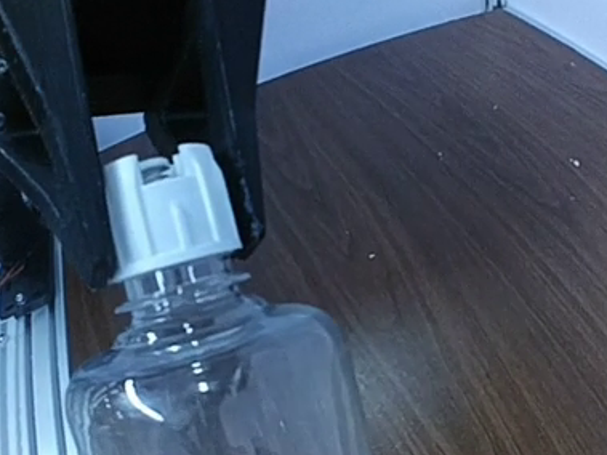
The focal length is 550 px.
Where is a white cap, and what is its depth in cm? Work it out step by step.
Position in the image: (167, 210)
Endpoints: (111, 222), (226, 191)
Apparent size = √((226 − 111)² + (222 − 191)²) = 119 px
Physical size ≈ 2.5 cm
Distance = focal length × physical size / apparent size = 550 × 2.5 / 119 = 11.6 cm
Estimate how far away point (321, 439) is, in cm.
11.2
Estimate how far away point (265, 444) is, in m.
0.11
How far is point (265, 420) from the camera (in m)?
0.11
